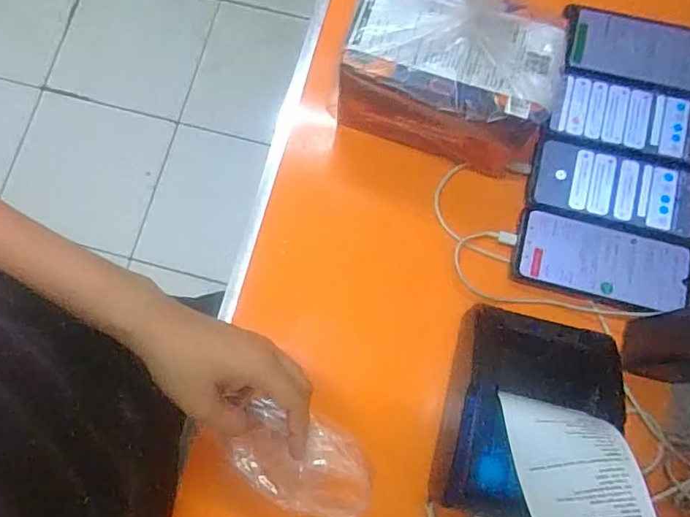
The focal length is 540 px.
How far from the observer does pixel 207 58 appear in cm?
157.8

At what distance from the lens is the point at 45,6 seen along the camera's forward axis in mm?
1605

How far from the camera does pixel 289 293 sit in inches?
22.10

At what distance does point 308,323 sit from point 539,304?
22.7 cm

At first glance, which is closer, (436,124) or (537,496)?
(537,496)

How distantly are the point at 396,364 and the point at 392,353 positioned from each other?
1.1cm

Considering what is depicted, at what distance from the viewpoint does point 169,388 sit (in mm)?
378

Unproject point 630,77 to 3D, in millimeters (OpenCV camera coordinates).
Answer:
(283, -180, 564)

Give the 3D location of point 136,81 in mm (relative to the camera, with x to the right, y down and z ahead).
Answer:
(-637, -538, 1657)

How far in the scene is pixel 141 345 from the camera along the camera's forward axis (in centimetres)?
37.2

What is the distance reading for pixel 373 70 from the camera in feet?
1.527

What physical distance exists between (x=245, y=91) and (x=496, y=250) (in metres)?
1.254

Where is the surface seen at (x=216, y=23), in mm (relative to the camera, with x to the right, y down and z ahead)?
(-356, -649, 1522)

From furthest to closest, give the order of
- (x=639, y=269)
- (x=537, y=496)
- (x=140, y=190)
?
1. (x=140, y=190)
2. (x=639, y=269)
3. (x=537, y=496)

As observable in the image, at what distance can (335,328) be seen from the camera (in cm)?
55.3

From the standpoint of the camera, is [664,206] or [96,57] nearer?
[664,206]

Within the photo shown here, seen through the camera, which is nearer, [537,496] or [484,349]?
[537,496]

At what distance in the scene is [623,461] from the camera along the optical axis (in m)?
0.362

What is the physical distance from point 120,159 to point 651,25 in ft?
4.259

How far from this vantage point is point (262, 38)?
4.989 feet

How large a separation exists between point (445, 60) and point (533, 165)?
15.4 cm

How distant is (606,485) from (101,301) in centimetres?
35.8

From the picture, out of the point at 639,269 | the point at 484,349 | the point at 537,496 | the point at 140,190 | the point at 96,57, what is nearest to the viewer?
the point at 537,496
